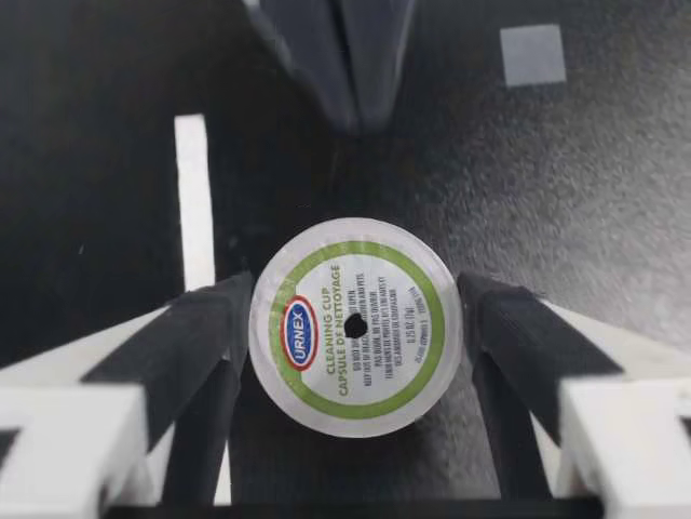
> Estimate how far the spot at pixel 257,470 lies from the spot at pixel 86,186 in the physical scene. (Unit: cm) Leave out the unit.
9.9
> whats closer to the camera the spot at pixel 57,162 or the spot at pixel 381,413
spot at pixel 381,413
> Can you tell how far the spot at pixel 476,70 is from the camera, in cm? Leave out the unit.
21.3
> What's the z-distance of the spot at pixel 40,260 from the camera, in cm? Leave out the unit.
20.6
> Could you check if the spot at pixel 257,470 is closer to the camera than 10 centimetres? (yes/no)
no
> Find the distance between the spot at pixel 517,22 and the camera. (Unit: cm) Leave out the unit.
21.5
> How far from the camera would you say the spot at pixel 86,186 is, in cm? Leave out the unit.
20.8
